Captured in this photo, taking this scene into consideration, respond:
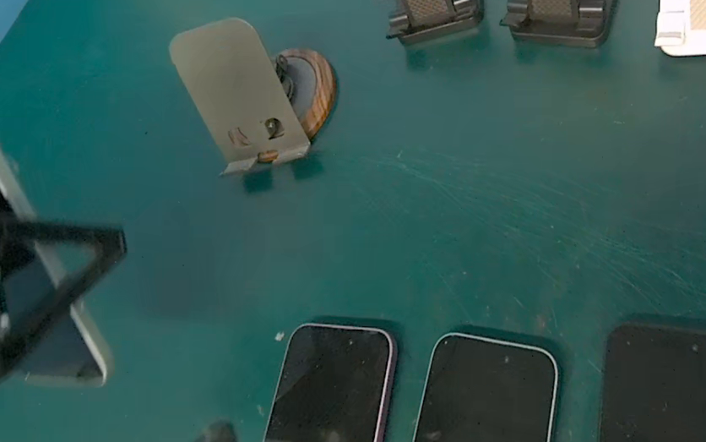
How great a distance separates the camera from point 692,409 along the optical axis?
0.824 feet

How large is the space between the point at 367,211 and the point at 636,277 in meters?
0.181

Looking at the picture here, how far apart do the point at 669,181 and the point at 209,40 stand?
1.008 feet

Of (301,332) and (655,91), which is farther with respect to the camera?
(301,332)

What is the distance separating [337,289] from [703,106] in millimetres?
252

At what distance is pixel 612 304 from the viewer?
11.43 inches

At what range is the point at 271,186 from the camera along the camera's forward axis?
1.470 ft

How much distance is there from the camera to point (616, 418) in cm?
26.7

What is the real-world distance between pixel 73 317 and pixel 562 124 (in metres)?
0.279

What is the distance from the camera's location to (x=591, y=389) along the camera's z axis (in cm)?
28.2

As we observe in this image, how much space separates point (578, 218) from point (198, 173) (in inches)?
12.11

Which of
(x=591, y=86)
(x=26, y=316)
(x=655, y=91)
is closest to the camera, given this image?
(x=26, y=316)

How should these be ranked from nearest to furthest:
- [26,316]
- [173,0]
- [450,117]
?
[26,316] → [450,117] → [173,0]

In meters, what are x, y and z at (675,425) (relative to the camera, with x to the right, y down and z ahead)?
(0.152, 0.091, 0.253)

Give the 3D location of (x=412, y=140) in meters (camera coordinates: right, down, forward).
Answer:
(0.044, -0.054, 0.400)

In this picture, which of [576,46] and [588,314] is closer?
[588,314]

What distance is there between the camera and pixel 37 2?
29.71 inches

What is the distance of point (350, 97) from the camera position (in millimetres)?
444

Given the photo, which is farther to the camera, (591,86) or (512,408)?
(591,86)

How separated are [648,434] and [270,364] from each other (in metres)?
0.227

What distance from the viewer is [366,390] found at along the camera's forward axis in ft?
1.116

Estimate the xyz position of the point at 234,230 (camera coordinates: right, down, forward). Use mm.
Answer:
(-80, 3, 449)

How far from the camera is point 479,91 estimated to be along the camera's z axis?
0.387 meters
